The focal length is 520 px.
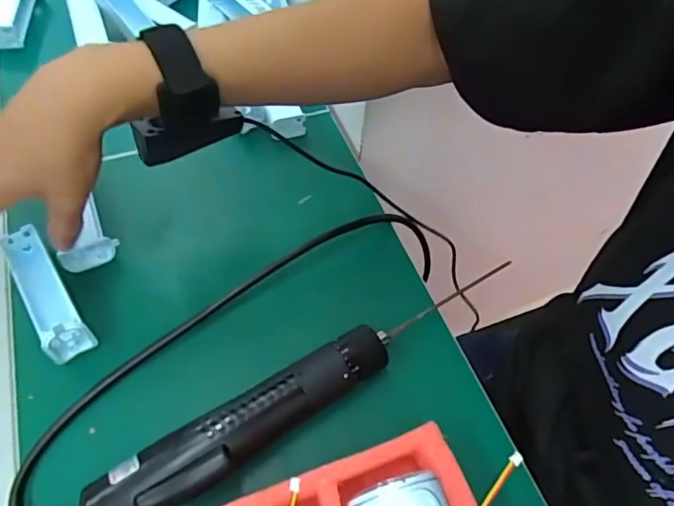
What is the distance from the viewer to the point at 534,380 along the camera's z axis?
422mm

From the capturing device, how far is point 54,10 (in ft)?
2.001

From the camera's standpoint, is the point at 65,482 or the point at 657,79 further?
the point at 65,482

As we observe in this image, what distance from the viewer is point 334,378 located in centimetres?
33.0

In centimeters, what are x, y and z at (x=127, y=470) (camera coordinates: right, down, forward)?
(-11.6, 12.0, 28.8)

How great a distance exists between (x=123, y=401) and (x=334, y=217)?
218mm

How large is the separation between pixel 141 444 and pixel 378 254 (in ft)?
0.703

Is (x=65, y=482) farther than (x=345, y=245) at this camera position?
No

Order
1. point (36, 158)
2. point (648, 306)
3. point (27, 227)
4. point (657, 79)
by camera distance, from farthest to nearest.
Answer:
point (27, 227) → point (36, 158) → point (648, 306) → point (657, 79)

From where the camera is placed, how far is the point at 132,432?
340 mm

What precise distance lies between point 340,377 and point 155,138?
0.194m

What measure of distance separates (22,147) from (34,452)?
183 mm

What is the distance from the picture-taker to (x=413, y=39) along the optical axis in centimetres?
31.9

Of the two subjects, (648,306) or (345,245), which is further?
(345,245)

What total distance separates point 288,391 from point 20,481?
16.4 cm

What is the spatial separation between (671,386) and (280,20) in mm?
289

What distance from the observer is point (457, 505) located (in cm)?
28.5

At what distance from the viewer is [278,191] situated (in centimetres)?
43.4

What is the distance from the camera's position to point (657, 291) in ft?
0.837

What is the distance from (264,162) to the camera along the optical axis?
42.1 centimetres

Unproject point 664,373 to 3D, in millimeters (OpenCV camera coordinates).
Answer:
(167, 61, 266)

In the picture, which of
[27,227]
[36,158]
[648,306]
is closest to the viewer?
[648,306]

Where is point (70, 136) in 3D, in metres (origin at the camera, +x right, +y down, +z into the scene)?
(-0.149, -0.065, 0.286)
